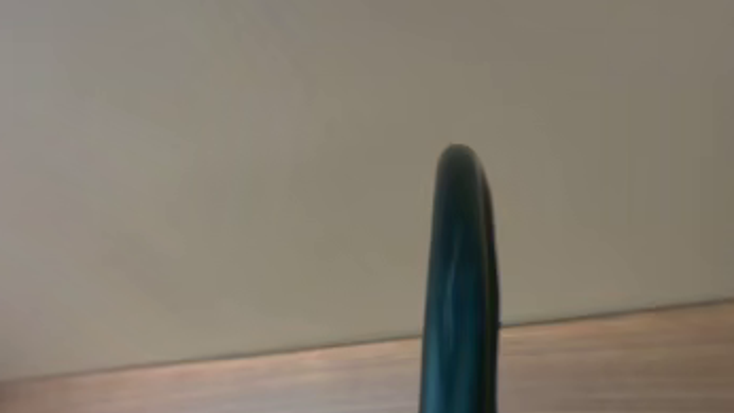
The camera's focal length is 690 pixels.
Prompt: How do pixel (x=298, y=392) and pixel (x=338, y=238) compare, which is closer to the camera? Answer in JSON.
Response: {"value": "pixel (x=338, y=238)"}

Prompt: Pixel (x=200, y=5): less than 300 mm from camera? Answer in JSON.
Response: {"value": false}

Prompt: distance camera pixel (x=635, y=316)
Give it in mm. Answer in JSON.
Response: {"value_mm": 678}

Prompt: From the camera's viewpoint, is pixel (x=217, y=250) closer in than pixel (x=185, y=339)? Answer in JSON.
Response: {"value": true}

Prompt: Estimate the camera's range to pixel (x=11, y=282). Give it in mm. Answer in JSON.
Response: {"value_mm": 840}

Prompt: What distance separates pixel (x=11, y=282) from pixel (x=200, y=5), in mm? Answer in JSON.
Response: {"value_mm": 496}

